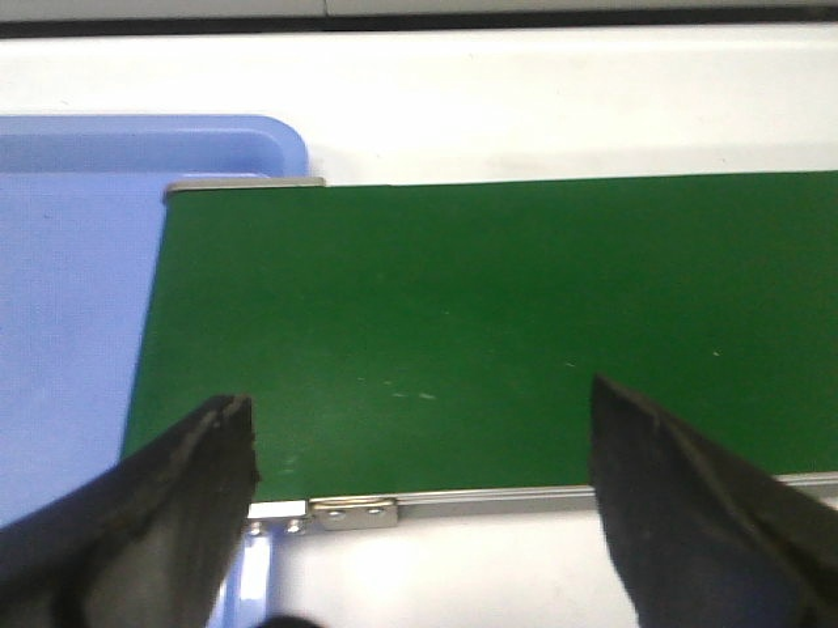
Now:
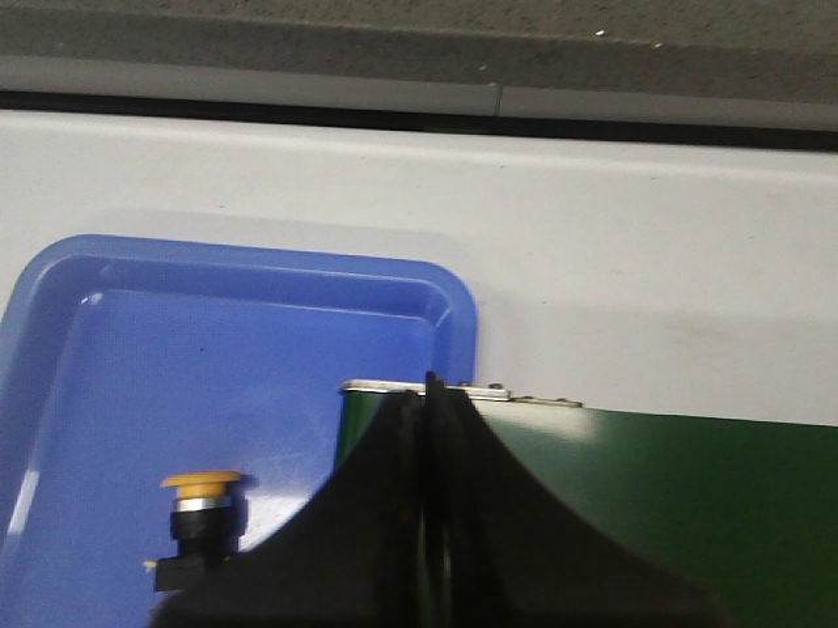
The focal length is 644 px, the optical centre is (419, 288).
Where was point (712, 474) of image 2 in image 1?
[504, 227]
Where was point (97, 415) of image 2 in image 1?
out of view
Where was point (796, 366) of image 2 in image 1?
hidden
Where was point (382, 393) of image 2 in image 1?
[201, 190]
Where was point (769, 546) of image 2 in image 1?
[554, 276]
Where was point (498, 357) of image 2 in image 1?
hidden
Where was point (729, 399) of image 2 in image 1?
hidden
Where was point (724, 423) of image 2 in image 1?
[513, 188]
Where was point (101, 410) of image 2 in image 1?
out of view
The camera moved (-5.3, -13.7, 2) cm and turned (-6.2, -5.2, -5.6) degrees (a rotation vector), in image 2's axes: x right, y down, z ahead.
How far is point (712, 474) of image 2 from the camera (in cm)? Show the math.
Same point in image 1: (504, 227)
Lens distortion: small
Without the rotation = (504, 227) rotated by (6.2, 5.2, 5.6) degrees = (575, 166)
Shift in y = 166 - 474 = -308 px
Pixels from centre = 166 - 288 = -122 px
Depth = (focal length * move down - pixels from centre * move ahead) / shift = (644 * (-13.7) - (-122) * 2) / (-308) = (-8822.8 - (-244)) / (-308) = -8578.8 / (-308) = 27.9 cm
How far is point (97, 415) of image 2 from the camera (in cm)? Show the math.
Same point in image 1: out of view, so can't triangulate
Depth by eye ≈ 36.2 cm
